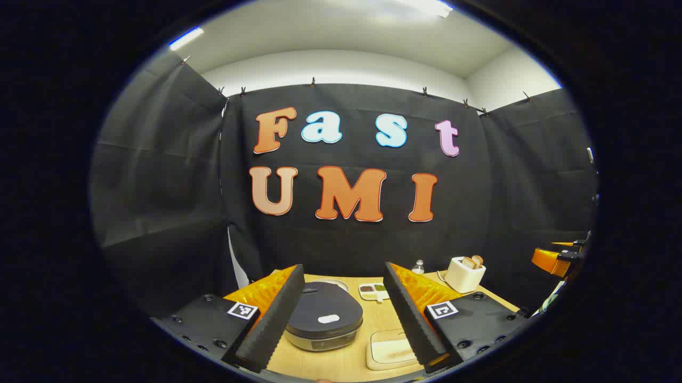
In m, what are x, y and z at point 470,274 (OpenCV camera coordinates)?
(0.535, 0.380, 0.480)

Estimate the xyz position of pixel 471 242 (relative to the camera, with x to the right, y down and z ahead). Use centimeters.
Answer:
(74.6, 32.0, 73.2)

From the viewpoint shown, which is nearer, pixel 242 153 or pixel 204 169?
pixel 204 169

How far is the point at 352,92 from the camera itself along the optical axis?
2.724ft

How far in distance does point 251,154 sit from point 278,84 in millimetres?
617

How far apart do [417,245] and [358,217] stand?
0.358 meters

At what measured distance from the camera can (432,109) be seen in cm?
78.2

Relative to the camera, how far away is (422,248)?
78.2 cm

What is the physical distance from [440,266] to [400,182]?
591 millimetres

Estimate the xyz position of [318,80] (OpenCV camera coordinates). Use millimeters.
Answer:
(-147, -845, 873)

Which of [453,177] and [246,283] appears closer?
[453,177]

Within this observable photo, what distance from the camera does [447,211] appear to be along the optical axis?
763 millimetres

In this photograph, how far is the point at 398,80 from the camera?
83.5cm

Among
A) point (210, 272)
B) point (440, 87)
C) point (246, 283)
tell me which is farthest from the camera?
point (246, 283)

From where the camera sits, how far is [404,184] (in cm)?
81.6

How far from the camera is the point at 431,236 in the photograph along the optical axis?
0.775 meters

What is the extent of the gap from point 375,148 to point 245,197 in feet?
2.892

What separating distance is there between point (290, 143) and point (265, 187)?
1.068ft

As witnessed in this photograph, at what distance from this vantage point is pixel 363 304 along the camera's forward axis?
21.54 inches

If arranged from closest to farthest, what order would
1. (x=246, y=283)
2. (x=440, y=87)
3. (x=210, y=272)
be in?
(x=210, y=272) < (x=440, y=87) < (x=246, y=283)

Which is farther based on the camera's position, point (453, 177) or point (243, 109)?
point (243, 109)

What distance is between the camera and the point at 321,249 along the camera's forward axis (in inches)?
34.80

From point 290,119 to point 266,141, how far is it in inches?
8.15
